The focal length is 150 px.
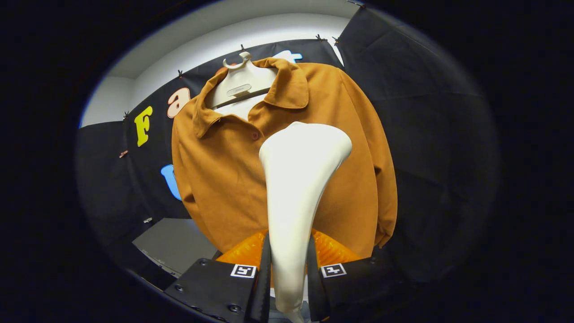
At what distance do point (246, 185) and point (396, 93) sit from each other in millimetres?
779

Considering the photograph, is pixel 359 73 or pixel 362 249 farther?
pixel 359 73

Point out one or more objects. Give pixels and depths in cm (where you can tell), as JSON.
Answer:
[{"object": "steamer handle", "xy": [291, 224], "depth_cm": 11.0}, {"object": "hanger", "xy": [240, 83]}]

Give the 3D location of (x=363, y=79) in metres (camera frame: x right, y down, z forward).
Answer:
(0.427, -0.586, 0.625)

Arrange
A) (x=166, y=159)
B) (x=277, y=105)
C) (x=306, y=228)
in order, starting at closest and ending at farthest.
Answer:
(x=306, y=228), (x=277, y=105), (x=166, y=159)

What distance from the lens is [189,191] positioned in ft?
0.86

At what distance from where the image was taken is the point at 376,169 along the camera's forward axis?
0.23 metres

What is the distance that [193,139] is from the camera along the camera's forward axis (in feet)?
0.81

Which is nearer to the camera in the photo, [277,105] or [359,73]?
[277,105]

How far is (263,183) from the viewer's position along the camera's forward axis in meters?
0.25

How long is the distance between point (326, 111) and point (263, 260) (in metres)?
0.24

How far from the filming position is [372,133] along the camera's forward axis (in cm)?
22.8

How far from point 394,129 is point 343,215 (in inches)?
24.44

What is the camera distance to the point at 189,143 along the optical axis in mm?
247

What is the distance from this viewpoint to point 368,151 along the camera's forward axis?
227mm

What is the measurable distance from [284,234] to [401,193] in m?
0.75

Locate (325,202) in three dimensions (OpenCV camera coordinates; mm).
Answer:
(59, 69, 238)

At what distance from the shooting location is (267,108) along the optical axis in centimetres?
21.9
